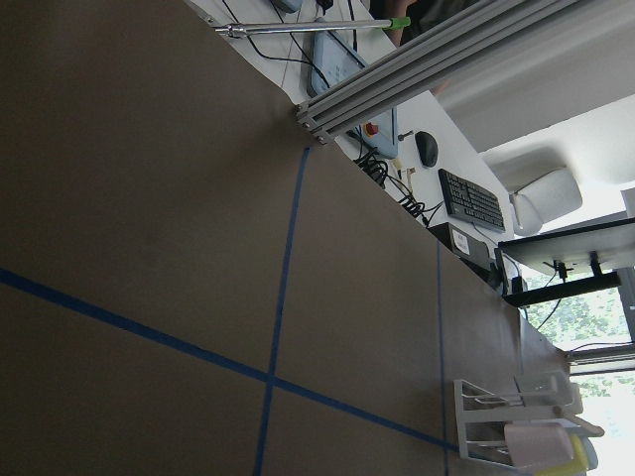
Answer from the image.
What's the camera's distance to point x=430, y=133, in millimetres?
1521 mm
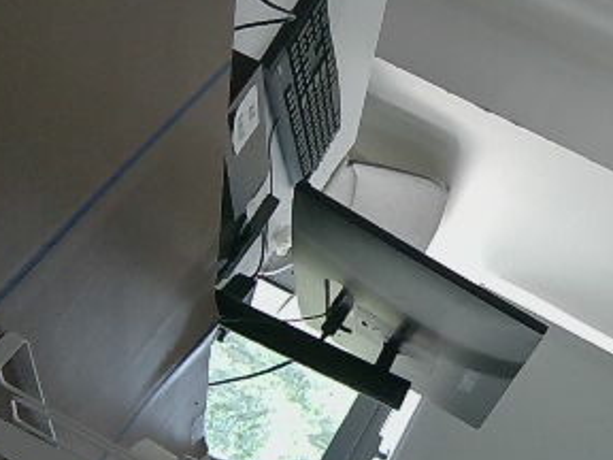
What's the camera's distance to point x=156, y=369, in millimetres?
1060 mm
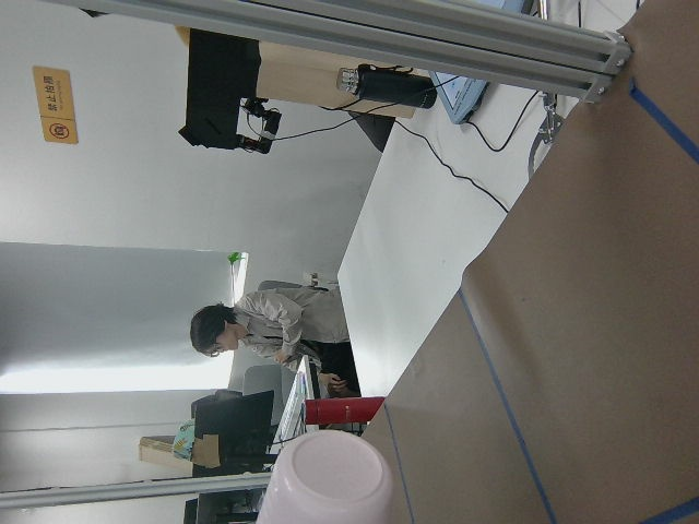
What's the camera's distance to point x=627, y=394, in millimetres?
511 mm
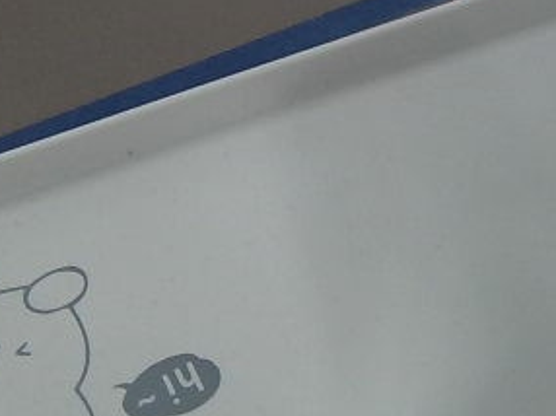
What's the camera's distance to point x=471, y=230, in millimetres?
267 mm
